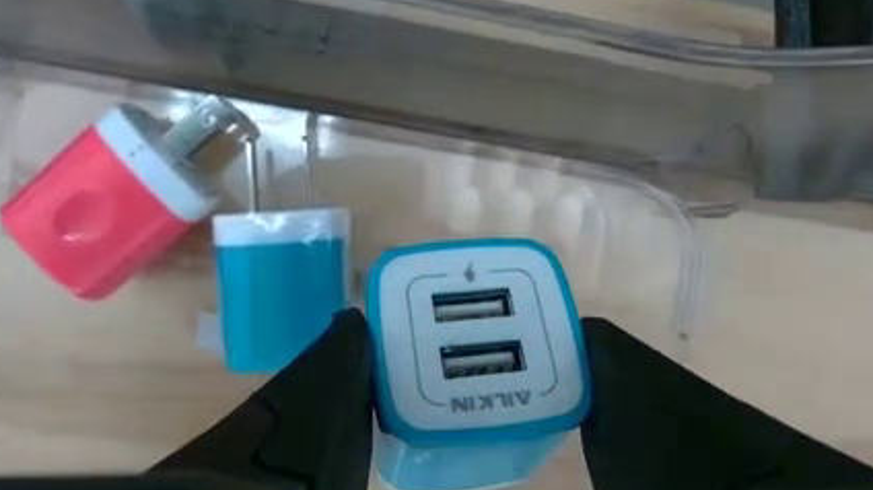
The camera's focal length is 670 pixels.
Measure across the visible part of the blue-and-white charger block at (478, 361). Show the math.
Real size ~ 4.0 cm
Edges: (472, 242), (486, 488)
Apparent size = sqrt((486 - 472)**2 + (488 - 242)**2) = 246 px
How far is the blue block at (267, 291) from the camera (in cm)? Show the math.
Real size ~ 2.8 cm
Edges: (217, 294), (347, 288)
Apparent size = sqrt((347 - 217)**2 + (294 - 288)**2) = 130 px
Depth = focal length * real size / apparent size = 670 * 2.8 / 130 = 14.4 cm
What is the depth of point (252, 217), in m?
0.14
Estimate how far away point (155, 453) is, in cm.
17.4
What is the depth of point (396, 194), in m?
0.17
